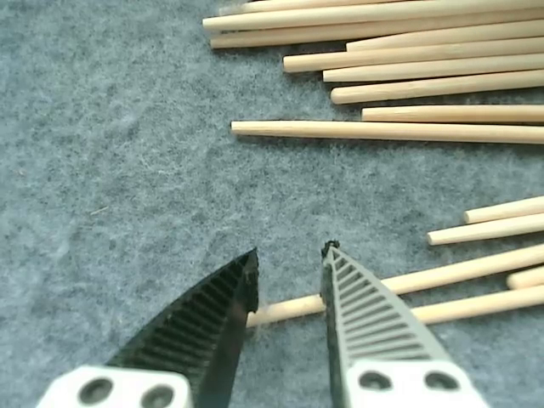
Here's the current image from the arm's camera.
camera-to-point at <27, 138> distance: 14.5 cm
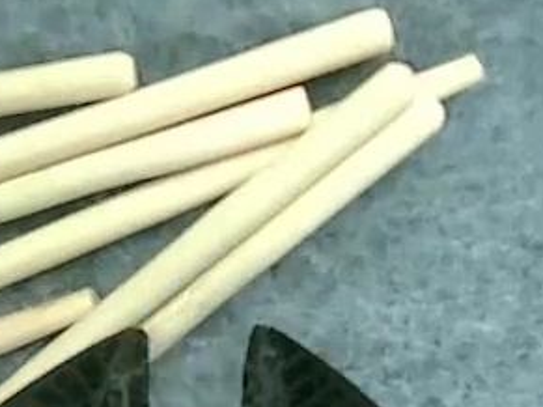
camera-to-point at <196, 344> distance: 12.9 cm
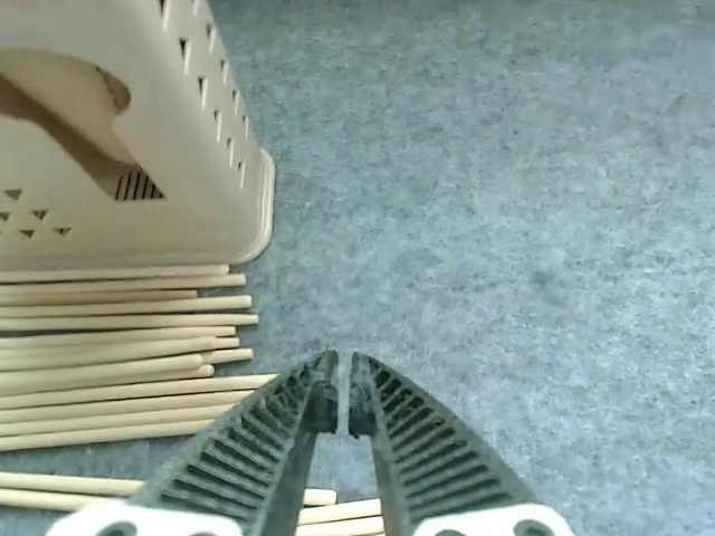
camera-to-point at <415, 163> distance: 26.8 cm
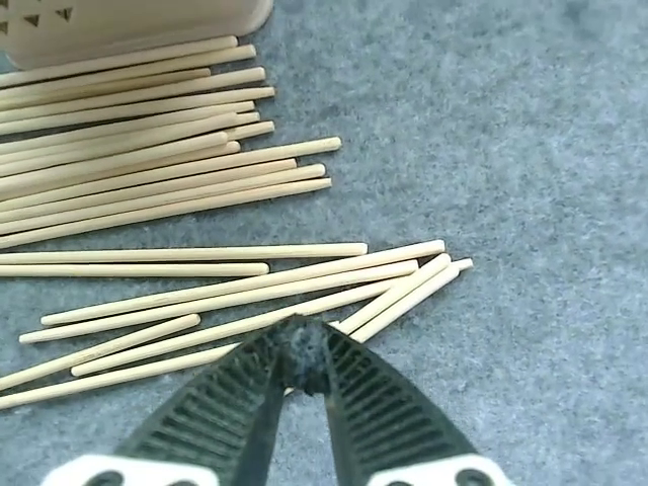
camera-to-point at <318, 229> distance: 20.5 cm
